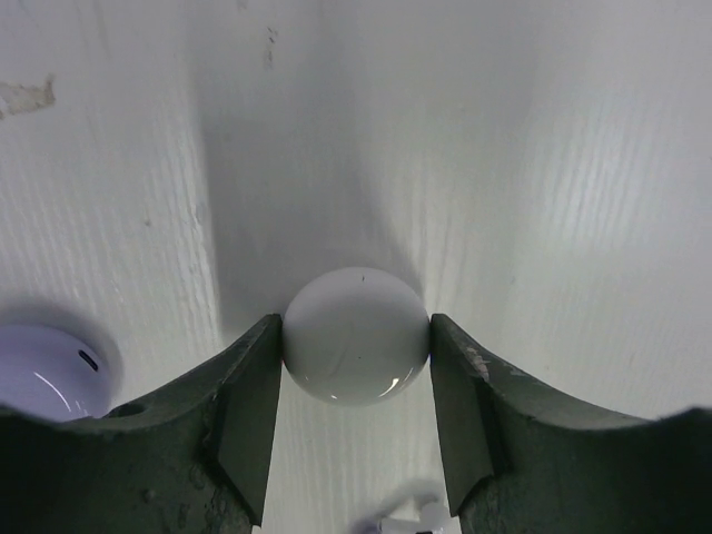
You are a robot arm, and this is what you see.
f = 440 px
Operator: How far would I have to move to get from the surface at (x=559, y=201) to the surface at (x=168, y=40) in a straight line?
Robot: 129mm
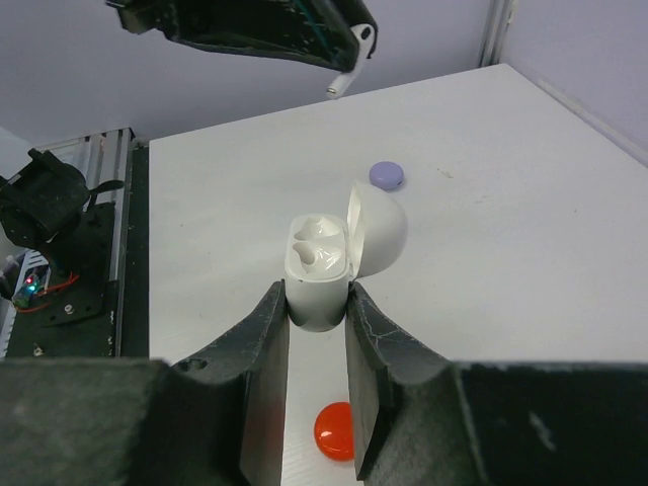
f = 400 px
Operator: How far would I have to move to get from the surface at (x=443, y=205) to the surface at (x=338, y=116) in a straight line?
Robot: 269mm
